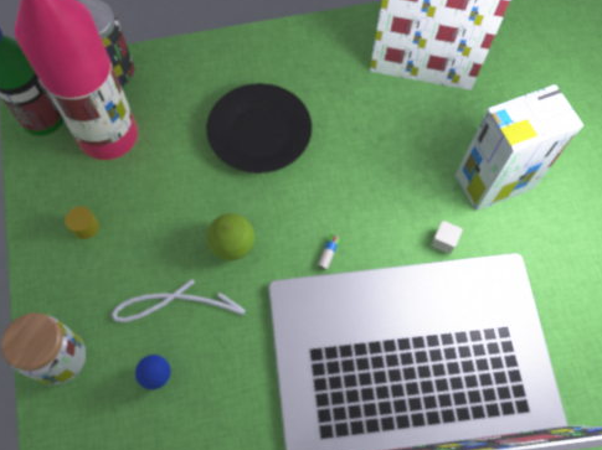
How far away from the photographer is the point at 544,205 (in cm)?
91.0

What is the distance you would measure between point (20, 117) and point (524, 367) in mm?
766

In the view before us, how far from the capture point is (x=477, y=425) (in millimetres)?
773

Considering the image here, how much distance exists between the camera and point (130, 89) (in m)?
0.981

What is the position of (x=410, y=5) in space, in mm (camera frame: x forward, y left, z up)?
(857, -148, 298)

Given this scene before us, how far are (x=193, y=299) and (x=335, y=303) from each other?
18.9 cm

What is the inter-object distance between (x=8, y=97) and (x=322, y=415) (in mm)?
589

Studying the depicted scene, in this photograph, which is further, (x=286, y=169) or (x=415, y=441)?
(x=286, y=169)

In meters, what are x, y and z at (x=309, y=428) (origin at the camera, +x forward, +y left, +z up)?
(0.770, -0.011, -0.249)

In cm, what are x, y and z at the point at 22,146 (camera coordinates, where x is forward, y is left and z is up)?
(93.7, 40.8, 11.5)

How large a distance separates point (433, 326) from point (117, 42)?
0.591 meters

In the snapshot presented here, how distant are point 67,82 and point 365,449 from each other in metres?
0.567

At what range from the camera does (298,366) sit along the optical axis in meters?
0.800

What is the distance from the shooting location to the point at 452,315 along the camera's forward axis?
829mm

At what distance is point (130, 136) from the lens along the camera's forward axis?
3.026 feet

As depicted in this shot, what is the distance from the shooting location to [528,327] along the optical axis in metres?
0.824

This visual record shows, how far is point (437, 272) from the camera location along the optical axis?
2.800ft

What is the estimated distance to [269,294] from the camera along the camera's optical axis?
0.839 metres

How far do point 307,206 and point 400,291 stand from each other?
0.181m
